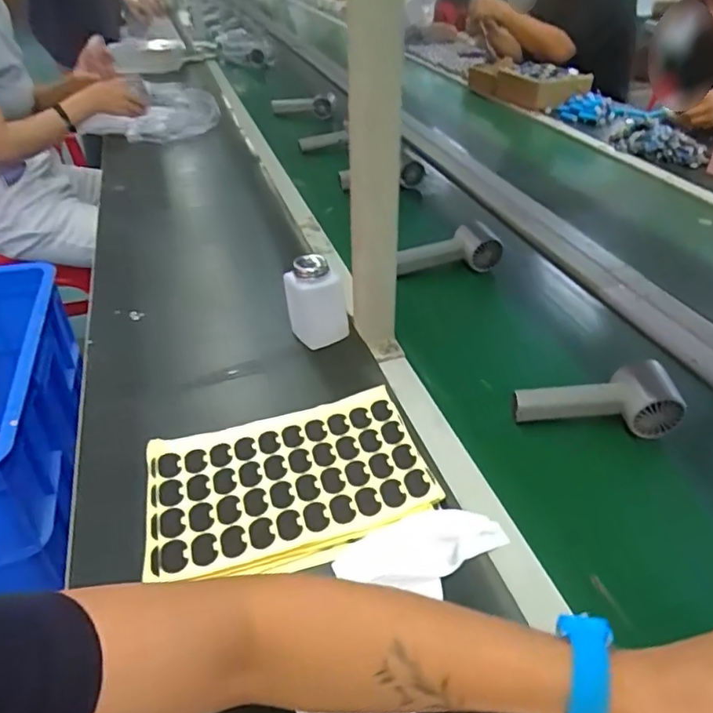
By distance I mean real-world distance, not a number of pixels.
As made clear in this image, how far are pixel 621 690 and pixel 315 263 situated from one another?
473mm

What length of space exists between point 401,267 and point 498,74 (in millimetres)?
1141

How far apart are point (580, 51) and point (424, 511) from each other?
6.921 ft

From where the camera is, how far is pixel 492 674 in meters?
0.290

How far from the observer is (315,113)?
1.498 metres

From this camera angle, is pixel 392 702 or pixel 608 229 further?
pixel 608 229

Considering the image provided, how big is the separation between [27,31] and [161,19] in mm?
431

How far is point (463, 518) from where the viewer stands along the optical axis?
44.5 cm

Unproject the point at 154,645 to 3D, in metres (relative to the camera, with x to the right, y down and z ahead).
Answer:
(-0.090, 0.130, 0.262)

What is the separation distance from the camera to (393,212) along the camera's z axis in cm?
56.6

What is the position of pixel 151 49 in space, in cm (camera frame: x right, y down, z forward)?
(-65.7, -99.7, 191.5)

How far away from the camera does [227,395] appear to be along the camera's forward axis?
0.641 meters

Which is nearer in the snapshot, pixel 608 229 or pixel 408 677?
pixel 408 677

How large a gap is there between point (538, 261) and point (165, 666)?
26.04 inches

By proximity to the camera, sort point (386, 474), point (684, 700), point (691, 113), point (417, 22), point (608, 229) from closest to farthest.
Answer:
point (684, 700) → point (386, 474) → point (608, 229) → point (691, 113) → point (417, 22)

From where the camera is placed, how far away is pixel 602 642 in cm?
29.5

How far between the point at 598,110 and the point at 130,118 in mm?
1147

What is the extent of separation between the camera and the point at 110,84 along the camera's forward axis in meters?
1.318

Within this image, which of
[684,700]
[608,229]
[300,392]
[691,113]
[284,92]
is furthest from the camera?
[284,92]

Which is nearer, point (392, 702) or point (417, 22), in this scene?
point (392, 702)

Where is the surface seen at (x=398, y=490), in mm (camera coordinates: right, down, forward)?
(36, 114, 479)

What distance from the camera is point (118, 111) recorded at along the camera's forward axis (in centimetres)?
137.2

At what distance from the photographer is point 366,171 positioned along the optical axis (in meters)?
0.527
